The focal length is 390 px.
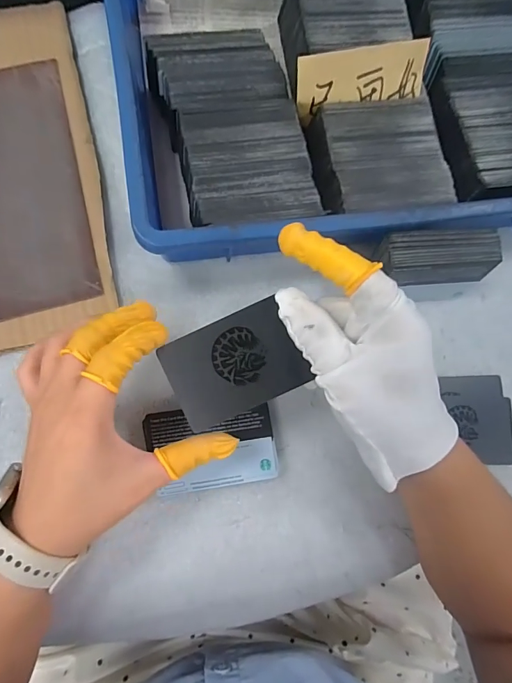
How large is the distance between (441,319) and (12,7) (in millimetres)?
432

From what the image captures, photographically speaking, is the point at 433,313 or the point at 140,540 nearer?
the point at 140,540

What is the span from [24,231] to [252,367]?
206 millimetres

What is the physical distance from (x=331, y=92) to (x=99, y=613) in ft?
1.311

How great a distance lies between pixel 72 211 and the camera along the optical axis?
11.89 inches

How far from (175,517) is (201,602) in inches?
2.42

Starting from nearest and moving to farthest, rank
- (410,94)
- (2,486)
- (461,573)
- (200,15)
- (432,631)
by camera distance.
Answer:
1. (2,486)
2. (461,573)
3. (410,94)
4. (200,15)
5. (432,631)

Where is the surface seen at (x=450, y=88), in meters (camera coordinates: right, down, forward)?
(0.144, -0.188, 0.315)

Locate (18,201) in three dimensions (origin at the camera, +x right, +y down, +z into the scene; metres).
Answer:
(-0.180, -0.103, 0.295)

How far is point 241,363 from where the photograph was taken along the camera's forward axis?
225 millimetres

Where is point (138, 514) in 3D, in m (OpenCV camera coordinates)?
(-0.086, 0.126, 0.274)

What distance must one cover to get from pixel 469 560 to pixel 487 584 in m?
0.019

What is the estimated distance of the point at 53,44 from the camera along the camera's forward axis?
0.326 m

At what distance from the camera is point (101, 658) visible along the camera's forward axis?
1.174ft

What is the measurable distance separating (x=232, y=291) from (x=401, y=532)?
226 mm

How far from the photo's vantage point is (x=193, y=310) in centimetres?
30.8

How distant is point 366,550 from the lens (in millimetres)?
293

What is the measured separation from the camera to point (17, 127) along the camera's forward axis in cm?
30.8

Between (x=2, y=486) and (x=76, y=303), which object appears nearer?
(x=2, y=486)

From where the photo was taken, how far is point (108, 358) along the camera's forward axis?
0.194 meters

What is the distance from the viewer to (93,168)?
31.3 centimetres

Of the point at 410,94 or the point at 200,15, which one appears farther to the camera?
the point at 200,15

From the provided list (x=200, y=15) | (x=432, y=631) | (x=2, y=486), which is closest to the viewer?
(x=2, y=486)
